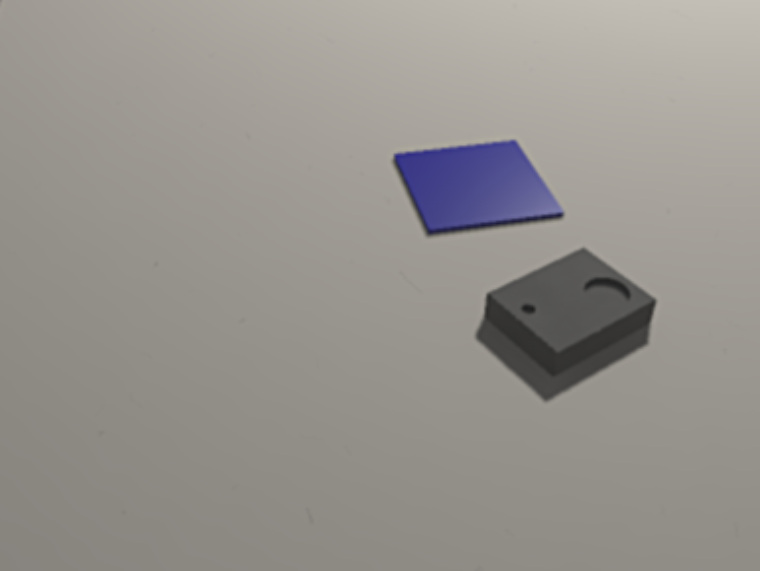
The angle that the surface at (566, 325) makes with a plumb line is 90 degrees.
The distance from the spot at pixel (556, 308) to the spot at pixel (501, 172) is 160 mm.
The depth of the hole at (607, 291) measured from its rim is 4 mm.
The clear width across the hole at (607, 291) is 26 mm.
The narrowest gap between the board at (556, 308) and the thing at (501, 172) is 54 mm.
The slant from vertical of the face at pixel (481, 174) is 90 degrees.
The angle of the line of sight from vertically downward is 49 degrees.
